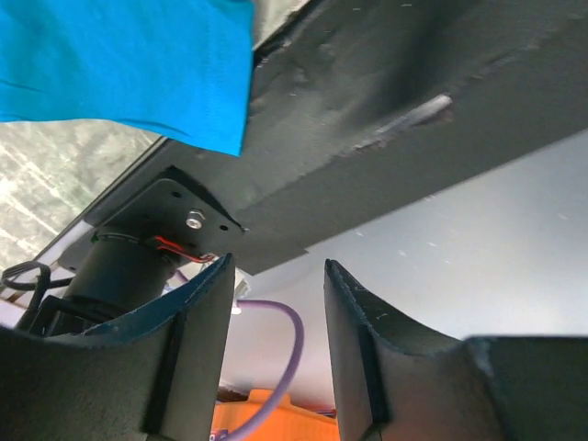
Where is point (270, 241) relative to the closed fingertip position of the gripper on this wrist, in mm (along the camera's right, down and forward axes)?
(-10, -4, 115)

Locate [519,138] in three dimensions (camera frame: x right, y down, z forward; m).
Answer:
(0.108, -0.040, 0.170)

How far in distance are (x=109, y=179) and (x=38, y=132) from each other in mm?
49

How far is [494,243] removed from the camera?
23.4 cm

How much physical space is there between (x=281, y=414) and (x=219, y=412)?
0.123 metres

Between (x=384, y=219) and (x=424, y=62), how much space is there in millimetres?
103

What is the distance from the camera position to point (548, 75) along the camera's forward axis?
0.480ft

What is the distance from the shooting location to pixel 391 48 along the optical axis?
148 mm

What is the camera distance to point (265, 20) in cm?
15.0

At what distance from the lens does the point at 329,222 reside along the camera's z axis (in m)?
0.239

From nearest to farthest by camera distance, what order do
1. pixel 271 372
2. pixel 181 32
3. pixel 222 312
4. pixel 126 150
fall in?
pixel 222 312, pixel 181 32, pixel 126 150, pixel 271 372

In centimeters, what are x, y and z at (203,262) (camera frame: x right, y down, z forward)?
(-7.3, 3.2, 29.3)

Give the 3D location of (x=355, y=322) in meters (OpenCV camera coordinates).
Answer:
(0.014, 0.023, 0.083)

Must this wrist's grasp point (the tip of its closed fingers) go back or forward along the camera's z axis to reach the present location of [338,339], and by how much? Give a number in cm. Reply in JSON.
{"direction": "back", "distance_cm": 4.6}

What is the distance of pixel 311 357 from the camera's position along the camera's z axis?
0.451 metres

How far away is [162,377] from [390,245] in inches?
8.02

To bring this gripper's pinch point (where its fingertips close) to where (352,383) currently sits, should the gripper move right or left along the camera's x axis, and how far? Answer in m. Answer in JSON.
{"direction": "right", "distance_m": 0.019}

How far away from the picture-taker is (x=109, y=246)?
0.262m

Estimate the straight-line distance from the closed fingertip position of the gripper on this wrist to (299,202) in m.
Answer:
0.085

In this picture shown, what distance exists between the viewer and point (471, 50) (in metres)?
0.144

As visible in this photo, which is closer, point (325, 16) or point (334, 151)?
point (325, 16)

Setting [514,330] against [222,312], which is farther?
[514,330]

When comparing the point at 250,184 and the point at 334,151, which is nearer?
the point at 334,151

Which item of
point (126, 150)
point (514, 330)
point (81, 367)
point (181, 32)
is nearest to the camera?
point (81, 367)

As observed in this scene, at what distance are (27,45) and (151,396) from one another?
0.179m

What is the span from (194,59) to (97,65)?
5.1 centimetres

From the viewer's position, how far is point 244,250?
0.278 m
